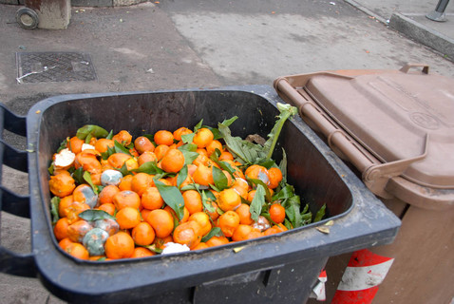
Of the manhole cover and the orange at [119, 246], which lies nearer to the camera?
orange
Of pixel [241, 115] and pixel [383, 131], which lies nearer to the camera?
pixel [383, 131]
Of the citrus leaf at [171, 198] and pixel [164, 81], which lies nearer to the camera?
citrus leaf at [171, 198]
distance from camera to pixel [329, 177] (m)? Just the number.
1.30
